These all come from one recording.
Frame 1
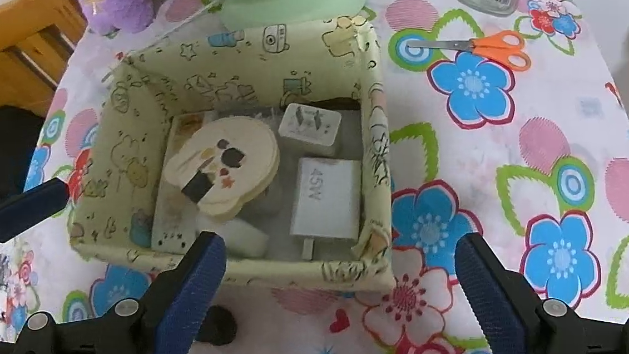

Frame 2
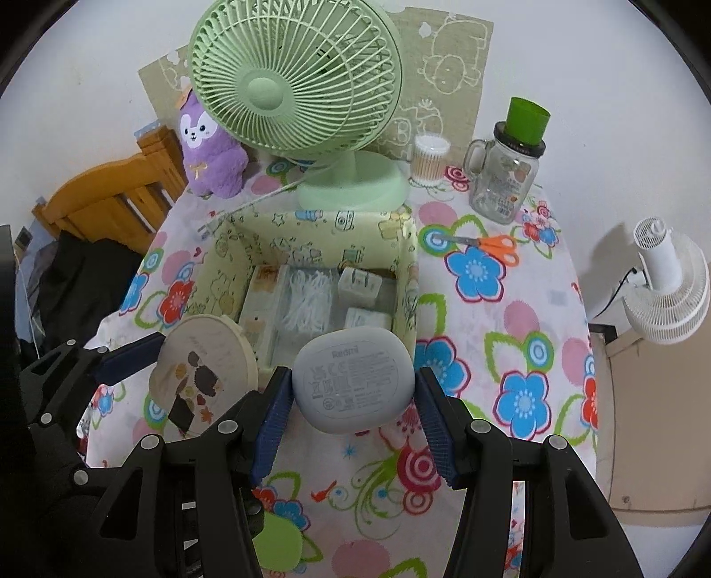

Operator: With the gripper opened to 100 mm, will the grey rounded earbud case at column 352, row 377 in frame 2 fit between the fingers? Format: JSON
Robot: {"answer": true}
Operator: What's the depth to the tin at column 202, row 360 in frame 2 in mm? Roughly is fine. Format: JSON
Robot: {"answer_mm": 138}
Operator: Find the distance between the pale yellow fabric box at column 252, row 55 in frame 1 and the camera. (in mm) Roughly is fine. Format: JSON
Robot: {"answer_mm": 225}
